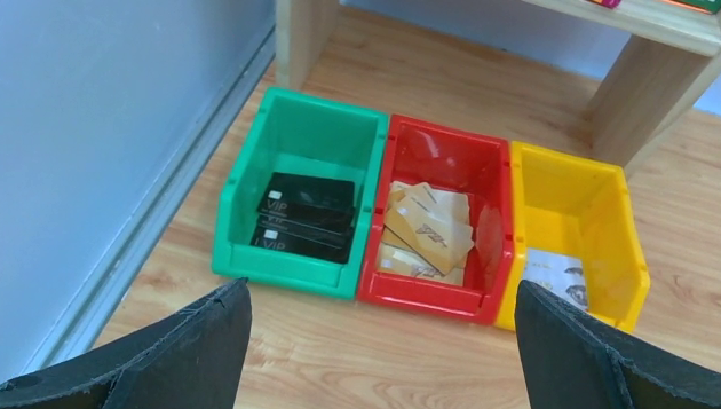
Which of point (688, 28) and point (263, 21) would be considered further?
point (263, 21)

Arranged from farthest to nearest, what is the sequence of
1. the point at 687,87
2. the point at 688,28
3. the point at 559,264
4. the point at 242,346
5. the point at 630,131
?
the point at 630,131
the point at 559,264
the point at 687,87
the point at 688,28
the point at 242,346

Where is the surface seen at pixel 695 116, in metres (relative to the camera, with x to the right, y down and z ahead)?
(0.489, -0.129, 0.699)

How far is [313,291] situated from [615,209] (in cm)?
29.8

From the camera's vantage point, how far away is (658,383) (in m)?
0.073

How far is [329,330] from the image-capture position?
0.421 metres

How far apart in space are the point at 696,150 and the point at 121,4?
0.694 meters

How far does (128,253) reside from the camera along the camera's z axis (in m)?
0.465

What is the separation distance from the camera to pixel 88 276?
17.91 inches

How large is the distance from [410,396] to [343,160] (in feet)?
0.826

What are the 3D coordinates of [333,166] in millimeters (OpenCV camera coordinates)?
(-28, -40, 534)

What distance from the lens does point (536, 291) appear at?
0.426ft

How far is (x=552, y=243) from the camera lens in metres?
0.510

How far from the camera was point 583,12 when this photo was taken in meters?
0.404

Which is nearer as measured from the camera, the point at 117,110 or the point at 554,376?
the point at 554,376

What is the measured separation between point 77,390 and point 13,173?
34.1cm

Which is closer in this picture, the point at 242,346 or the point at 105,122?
the point at 242,346

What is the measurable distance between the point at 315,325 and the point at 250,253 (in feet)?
0.272

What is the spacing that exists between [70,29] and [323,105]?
207 mm

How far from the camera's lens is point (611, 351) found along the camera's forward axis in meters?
0.088

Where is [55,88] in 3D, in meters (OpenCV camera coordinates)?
(-0.214, -0.081, 0.362)

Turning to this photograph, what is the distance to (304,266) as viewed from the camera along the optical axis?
0.408 meters

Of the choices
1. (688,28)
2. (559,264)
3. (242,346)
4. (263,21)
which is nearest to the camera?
(242,346)
